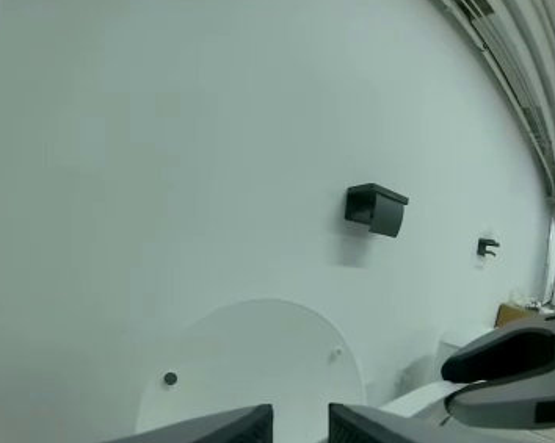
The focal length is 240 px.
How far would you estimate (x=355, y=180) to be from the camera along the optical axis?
73.5 centimetres

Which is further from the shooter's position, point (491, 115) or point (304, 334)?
point (491, 115)

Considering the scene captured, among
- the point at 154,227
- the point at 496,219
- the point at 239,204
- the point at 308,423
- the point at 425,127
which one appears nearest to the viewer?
the point at 308,423

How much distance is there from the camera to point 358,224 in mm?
734

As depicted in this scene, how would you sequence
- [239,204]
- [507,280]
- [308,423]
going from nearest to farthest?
1. [308,423]
2. [239,204]
3. [507,280]

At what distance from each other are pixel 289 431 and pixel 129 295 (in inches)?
16.74

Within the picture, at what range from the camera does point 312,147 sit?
674mm

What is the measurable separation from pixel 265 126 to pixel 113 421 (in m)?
0.84

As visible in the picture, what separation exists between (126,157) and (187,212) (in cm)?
17.7

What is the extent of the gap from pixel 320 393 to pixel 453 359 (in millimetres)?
247

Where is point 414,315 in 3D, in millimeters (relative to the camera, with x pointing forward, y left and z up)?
(869, -603, -386)

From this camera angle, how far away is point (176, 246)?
1.684 feet

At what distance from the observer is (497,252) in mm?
1336

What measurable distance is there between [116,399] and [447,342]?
3.699ft

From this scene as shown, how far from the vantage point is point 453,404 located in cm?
9.6

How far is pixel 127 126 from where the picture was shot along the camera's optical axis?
48.6cm

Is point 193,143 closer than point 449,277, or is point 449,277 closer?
point 193,143

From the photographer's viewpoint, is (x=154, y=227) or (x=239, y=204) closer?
(x=154, y=227)

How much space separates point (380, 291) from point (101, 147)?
2.960 feet

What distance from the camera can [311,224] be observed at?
0.66m

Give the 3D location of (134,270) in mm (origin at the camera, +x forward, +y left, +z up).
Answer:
(470, 310, -89)

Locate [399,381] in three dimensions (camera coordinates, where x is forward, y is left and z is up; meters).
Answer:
(0.833, -0.568, -0.720)

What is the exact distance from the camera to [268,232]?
608 millimetres
